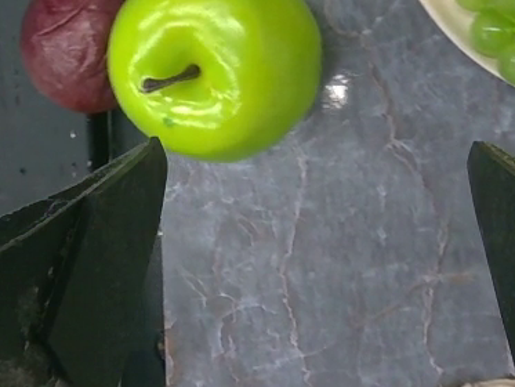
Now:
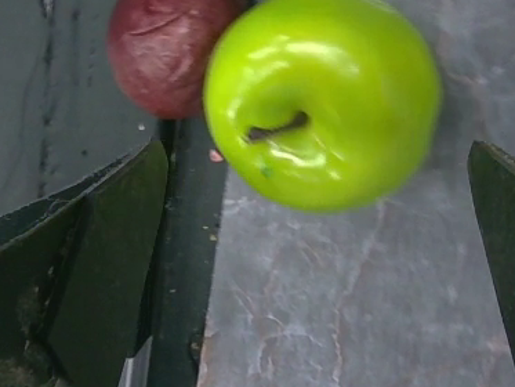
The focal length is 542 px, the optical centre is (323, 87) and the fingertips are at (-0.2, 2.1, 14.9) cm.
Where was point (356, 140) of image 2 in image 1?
[245, 80]
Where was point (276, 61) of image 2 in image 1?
[164, 21]
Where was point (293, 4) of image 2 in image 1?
out of view
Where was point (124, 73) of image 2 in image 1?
[39, 75]
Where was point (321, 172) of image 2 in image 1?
[218, 117]
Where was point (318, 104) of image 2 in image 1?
[206, 54]
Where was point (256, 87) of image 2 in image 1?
[148, 45]
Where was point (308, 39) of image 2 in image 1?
out of view
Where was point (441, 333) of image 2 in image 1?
[380, 276]
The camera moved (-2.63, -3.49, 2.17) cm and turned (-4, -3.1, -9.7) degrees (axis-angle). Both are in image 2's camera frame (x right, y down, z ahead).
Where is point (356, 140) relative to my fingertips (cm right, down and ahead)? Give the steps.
In image 1: (245, 80)
Lens distortion: small
Without the rotation = (245, 80) rotated by (4, 3.1, 9.7) degrees = (280, 32)
Shift in y = 32 - 140 = -108 px
Pixels from centre = 32 - 87 = -55 px
Depth = (focal length · move down - pixels from centre · move ahead) / shift = (542 · (-3.49) - (-55) · 2.17) / (-108) = (-1891.58 - (-119.35)) / (-108) = -1772.23 / (-108) = 16.4 cm
Right of the camera = (x - centre x) · depth / focal length = (356 - 323) · 16.4 / 542 = 1.0 cm
Down from the camera = (y - centre y) · depth / focal length = (140 - 87) · 16.4 / 542 = 1.6 cm
Offset = (right, down, depth) - fingertips = (1.0, 1.6, 16.4) - (-0.2, 2.1, 14.9) = (1.2, -0.5, 1.5) cm
If I closed now, would that point be between the fingertips? maybe
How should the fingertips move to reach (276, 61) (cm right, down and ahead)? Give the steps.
In image 1: (164, 21)
Lens distortion: small
Without the rotation = (164, 21) rotated by (4, 3.1, 9.7) degrees = (210, -40)
Shift in y = -40 - 61 = -101 px
Pixels from centre = -40 - 87 = -127 px
Depth = (focal length · move down - pixels from centre · move ahead) / shift = (542 · (-3.49) - (-127) · 2.17) / (-101) = (-1891.58 - (-275.59)) / (-101) = -1615.99 / (-101) = 16.0 cm
Right of the camera = (x - centre x) · depth / focal length = (276 - 323) · 16.0 / 542 = -1.4 cm
Down from the camera = (y - centre y) · depth / focal length = (61 - 87) · 16.0 / 542 = -0.8 cm
Offset = (right, down, depth) - fingertips = (-1.4, -0.8, 16.0) - (-0.2, 2.1, 14.9) = (-1.2, -2.9, 1.1) cm
If I closed now, would that point be between the fingertips? no
